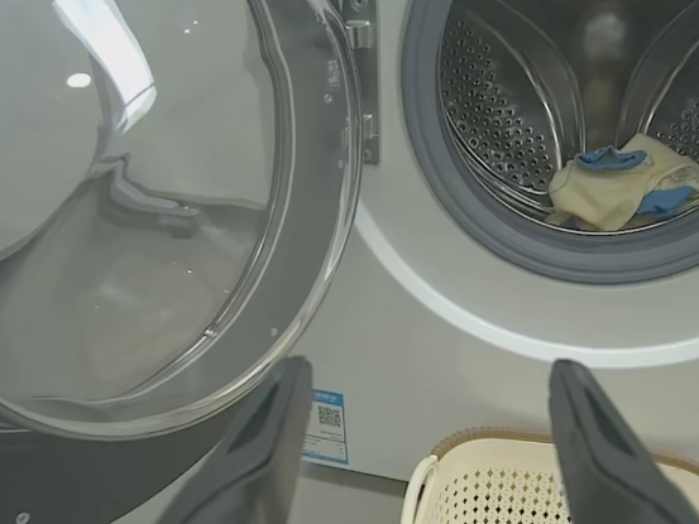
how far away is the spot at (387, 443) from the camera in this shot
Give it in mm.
It's roughly 669 mm from the lens.
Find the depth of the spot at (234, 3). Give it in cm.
Estimated at 35.3 cm.
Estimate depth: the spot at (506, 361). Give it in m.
0.568 m.
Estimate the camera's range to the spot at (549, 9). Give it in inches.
The spot at (549, 9) sits about 29.6 in away.
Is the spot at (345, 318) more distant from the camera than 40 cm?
Yes
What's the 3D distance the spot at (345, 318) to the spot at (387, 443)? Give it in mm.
Around 162 mm.
